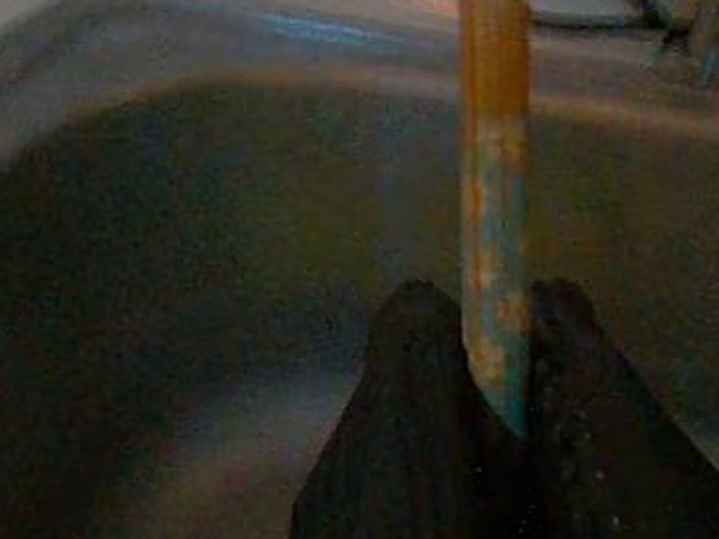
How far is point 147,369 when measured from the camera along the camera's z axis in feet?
0.968

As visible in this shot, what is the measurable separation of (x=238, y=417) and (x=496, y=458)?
0.867 feet

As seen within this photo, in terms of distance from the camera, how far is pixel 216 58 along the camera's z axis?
28.6 cm

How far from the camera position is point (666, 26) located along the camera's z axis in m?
0.343

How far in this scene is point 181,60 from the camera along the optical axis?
0.922 ft

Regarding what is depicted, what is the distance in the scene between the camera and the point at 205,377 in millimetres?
317

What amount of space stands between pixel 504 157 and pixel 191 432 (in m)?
0.268

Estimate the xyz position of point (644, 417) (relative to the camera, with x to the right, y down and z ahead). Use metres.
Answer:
(0.025, 0.013, 0.068)

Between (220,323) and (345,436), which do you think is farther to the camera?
(220,323)

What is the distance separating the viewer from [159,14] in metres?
0.307

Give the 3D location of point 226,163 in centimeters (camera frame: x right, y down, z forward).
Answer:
(-4.7, -3.8, 28.6)

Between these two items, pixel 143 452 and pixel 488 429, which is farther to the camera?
pixel 143 452

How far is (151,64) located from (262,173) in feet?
0.173

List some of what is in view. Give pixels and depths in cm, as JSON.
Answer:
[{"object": "stick", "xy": [494, 46], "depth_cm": 7.4}]

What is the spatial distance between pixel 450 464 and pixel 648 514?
0.052 ft

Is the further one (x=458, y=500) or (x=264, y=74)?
(x=264, y=74)

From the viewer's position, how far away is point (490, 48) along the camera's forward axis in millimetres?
74

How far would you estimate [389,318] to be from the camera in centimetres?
8.4
